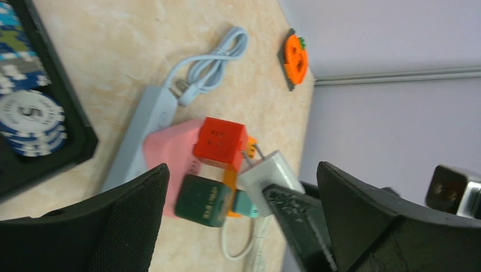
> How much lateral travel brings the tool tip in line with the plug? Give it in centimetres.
2.2 to the right
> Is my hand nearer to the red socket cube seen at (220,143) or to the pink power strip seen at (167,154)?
pink power strip
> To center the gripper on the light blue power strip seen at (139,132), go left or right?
left
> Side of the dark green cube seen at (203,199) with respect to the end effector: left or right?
left
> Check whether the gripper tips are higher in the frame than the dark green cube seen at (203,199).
yes
